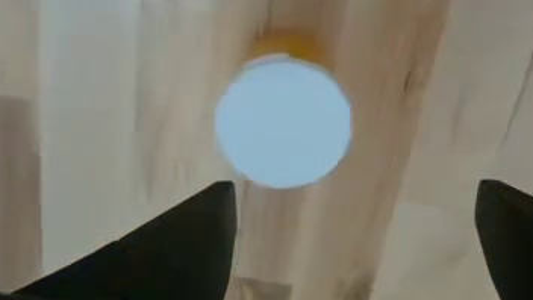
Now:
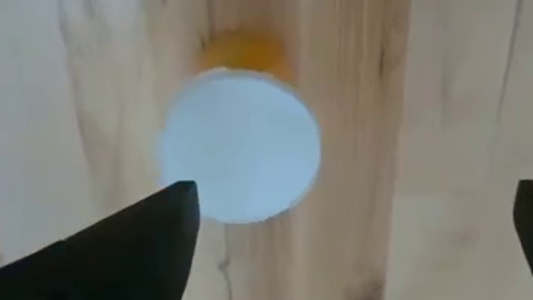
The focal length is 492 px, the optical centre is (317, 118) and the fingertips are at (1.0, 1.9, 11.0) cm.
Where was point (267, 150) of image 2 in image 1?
[305, 128]
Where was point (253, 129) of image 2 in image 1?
[298, 109]
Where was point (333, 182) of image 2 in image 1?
[347, 178]
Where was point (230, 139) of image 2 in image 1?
[277, 114]
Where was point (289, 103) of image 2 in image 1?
[333, 95]
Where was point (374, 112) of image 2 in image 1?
[393, 124]
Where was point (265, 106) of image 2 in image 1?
[310, 94]
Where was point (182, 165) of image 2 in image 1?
[232, 129]
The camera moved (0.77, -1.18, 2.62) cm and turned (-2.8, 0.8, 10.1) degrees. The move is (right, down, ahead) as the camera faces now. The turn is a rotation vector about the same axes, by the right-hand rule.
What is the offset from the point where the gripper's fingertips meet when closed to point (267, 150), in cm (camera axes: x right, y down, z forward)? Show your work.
Same point in image 1: (305, 128)
Lens distortion: small
Without the rotation = (305, 128) rotated by (2.8, -0.8, -10.1) degrees = (298, 107)
Parallax in y = 107 − 150 = -43 px
Pixels from centre = 107 − 118 = -11 px
Depth = (focal length × move down − pixels from centre × move ahead) ÷ parallax = (492 × (-1.18) − (-11) × 2.62) ÷ (-43) = (-580.56 − (-28.82)) ÷ (-43) = -551.74 ÷ (-43) = 12.8 cm
Right of the camera = (x − centre x) × depth ÷ focal length = (267 − 317) × 12.8 ÷ 492 = -1.3 cm
Down from the camera = (y − centre y) × depth ÷ focal length = (150 − 118) × 12.8 ÷ 492 = 0.8 cm
From the fingertips = (right, down, depth) − fingertips = (-1.3, 0.8, 12.8) − (1.0, 1.9, 11.0) = (-2.3, -1.1, 1.8) cm
Would closing now pinch that exact spot? no
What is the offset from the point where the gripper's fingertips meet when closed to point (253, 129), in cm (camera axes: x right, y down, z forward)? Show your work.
Same point in image 1: (298, 109)
Lens distortion: small
Without the rotation = (298, 109) rotated by (2.8, -0.8, -10.1) degrees = (288, 89)
Parallax in y = 89 − 129 = -40 px
Pixels from centre = 89 − 118 = -29 px
Depth = (focal length × move down − pixels from centre × move ahead) ÷ parallax = (492 × (-1.18) − (-29) × 2.62) ÷ (-40) = (-580.56 − (-75.98)) ÷ (-40) = -504.58 ÷ (-40) = 12.6 cm
Right of the camera = (x − centre x) × depth ÷ focal length = (253 − 317) × 12.6 ÷ 492 = -1.6 cm
Down from the camera = (y − centre y) × depth ÷ focal length = (129 − 118) × 12.6 ÷ 492 = 0.3 cm
From the fingertips = (right, down, depth) − fingertips = (-1.6, 0.3, 12.6) − (1.0, 1.9, 11.0) = (-2.6, -1.6, 1.6) cm
Would closing now pinch that exact spot? no
